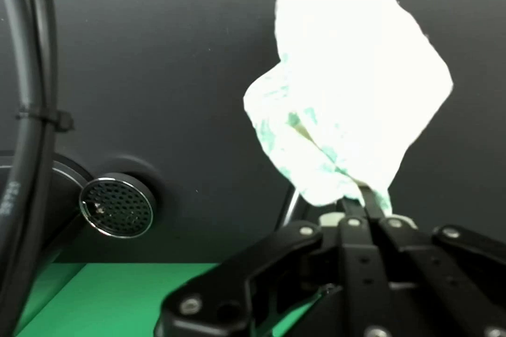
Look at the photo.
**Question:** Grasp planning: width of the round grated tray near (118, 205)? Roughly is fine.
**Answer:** About 9 centimeters.

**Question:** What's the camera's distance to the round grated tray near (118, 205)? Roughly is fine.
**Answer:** About 43 centimeters.

